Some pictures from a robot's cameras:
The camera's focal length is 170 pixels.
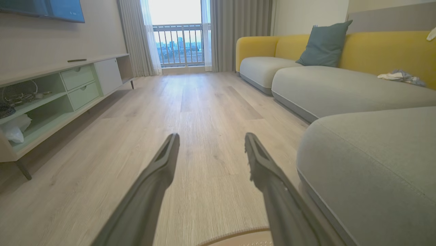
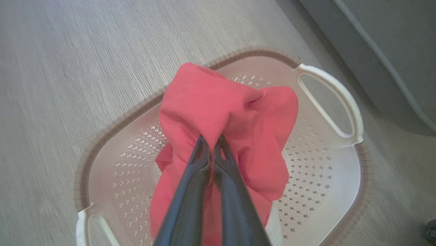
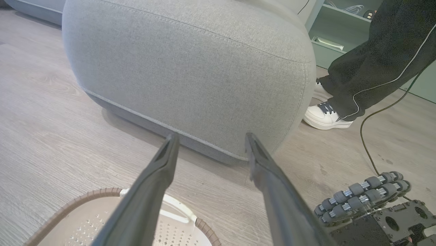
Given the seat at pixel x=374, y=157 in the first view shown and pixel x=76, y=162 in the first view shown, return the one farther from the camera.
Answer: pixel x=76, y=162 in the first view shown
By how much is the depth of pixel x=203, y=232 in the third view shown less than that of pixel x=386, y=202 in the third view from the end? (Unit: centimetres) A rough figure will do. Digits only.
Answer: 12
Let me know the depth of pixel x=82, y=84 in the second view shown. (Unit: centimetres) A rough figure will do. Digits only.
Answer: 35
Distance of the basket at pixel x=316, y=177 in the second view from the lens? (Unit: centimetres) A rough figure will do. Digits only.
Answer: 25
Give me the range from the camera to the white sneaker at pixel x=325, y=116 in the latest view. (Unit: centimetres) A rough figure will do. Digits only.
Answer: 73
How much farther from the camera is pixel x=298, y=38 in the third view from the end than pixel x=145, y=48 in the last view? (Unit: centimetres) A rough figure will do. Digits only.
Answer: 194
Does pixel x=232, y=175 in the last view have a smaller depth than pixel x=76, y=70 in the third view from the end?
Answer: Yep
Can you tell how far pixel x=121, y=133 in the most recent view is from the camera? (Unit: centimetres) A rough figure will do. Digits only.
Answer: 49
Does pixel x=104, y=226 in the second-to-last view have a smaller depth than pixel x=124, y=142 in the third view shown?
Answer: Yep
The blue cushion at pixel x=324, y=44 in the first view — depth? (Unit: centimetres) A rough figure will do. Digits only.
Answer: 165
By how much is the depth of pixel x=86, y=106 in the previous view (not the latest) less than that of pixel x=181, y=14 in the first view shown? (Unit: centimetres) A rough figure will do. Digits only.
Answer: 292
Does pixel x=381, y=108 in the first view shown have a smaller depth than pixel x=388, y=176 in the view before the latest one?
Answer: Nope
